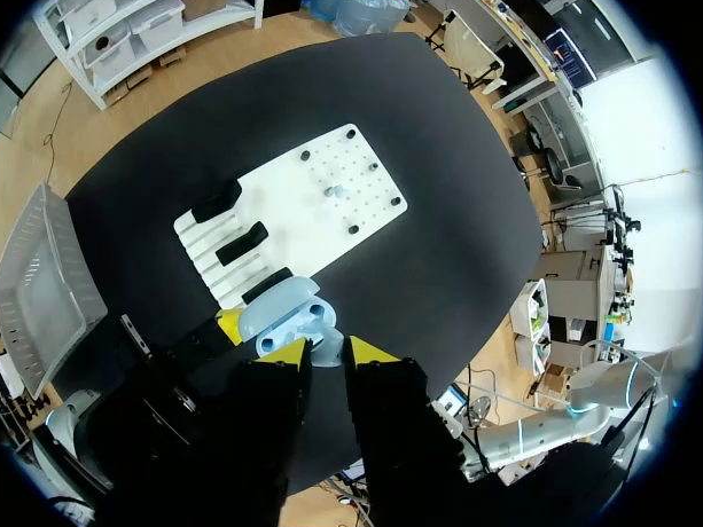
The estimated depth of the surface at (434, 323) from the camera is 38.0 cm.
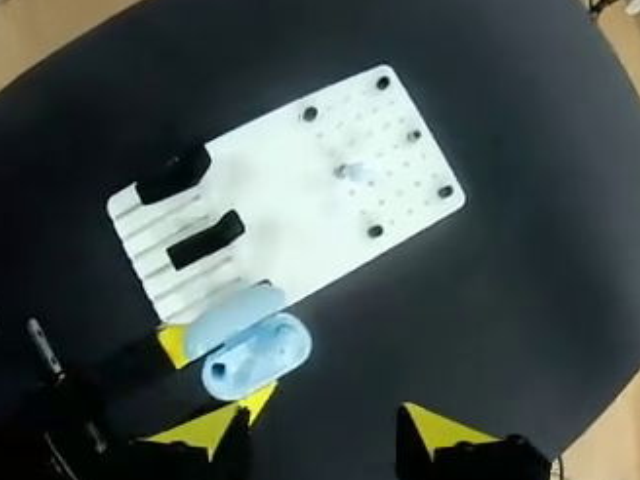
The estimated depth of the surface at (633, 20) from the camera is 145.5 cm.
